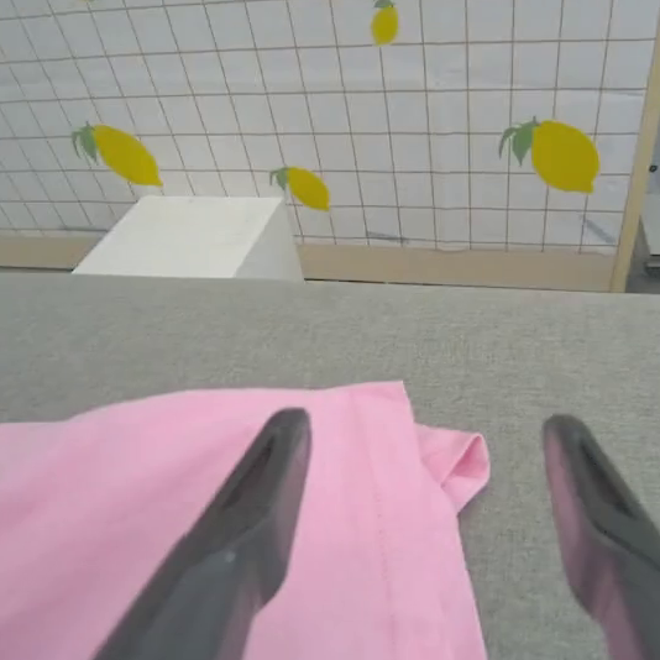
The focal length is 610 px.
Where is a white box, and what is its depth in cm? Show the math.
Location: (193, 239)
Opposite edges: (105, 235), (294, 239)
Size in the image = √((294 - 105)² + (239 - 235)²) = 189 px
Physical size ≈ 25.3 cm
Depth = focal length · physical size / size in the image = 610 · 25.3 / 189 = 81.7 cm
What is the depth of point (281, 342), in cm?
29.1
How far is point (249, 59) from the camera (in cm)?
72.1
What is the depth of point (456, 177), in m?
0.777
